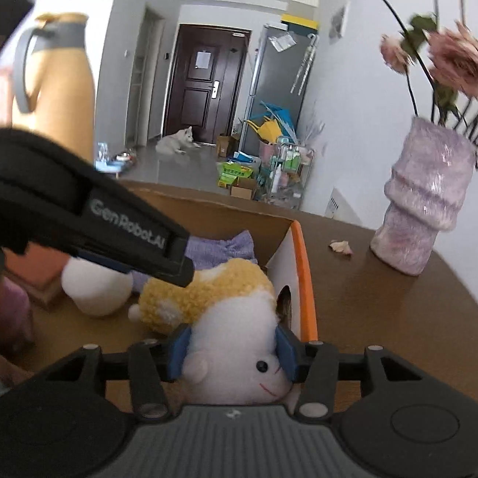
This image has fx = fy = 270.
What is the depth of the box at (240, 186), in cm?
206.3
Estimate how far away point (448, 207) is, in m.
0.305
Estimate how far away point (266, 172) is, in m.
2.174
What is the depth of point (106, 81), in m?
2.058
